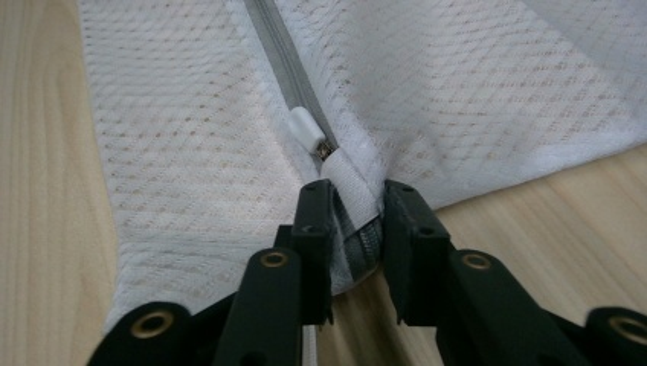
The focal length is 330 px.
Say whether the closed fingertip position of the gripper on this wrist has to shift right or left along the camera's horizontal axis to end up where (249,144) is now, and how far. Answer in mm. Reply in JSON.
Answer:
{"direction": "left", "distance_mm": 38}

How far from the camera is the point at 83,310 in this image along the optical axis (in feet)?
0.34

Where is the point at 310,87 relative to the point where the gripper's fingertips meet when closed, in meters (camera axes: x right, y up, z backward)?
(-0.014, 0.044, -0.016)

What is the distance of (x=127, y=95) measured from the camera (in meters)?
0.14

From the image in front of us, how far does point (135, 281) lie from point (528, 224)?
0.431 ft

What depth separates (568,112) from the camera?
0.432 ft

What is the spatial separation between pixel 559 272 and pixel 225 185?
0.12 m

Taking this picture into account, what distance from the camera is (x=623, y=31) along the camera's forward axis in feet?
0.49

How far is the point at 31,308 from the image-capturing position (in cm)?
10.4

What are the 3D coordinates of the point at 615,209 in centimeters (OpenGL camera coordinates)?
(10.1, -0.9, -11.4)

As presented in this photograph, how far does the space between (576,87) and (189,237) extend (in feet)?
0.53

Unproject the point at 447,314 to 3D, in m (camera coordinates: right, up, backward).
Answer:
(0.025, -0.027, -0.066)

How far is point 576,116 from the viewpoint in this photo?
13.1 cm

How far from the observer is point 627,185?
11.7 centimetres

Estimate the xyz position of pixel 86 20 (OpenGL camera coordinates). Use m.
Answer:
(-0.119, 0.082, -0.165)

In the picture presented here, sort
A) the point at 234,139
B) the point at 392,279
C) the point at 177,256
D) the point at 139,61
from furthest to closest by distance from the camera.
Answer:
the point at 139,61 → the point at 234,139 → the point at 177,256 → the point at 392,279

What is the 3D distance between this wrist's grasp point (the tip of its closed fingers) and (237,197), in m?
0.04

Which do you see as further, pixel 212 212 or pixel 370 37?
pixel 370 37

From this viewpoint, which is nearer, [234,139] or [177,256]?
[177,256]

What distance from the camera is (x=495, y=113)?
0.435 ft

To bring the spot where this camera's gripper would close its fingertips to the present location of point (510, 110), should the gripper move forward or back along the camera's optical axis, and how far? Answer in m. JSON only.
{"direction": "forward", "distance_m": 0.021}

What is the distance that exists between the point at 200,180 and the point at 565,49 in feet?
0.54

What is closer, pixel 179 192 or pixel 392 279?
pixel 392 279

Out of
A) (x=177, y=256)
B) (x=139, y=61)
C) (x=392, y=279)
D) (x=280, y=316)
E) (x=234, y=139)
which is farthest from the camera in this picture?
(x=139, y=61)

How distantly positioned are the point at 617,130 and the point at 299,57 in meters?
0.13

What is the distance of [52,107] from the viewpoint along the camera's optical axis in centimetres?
14.0

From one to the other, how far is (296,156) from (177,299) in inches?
2.13
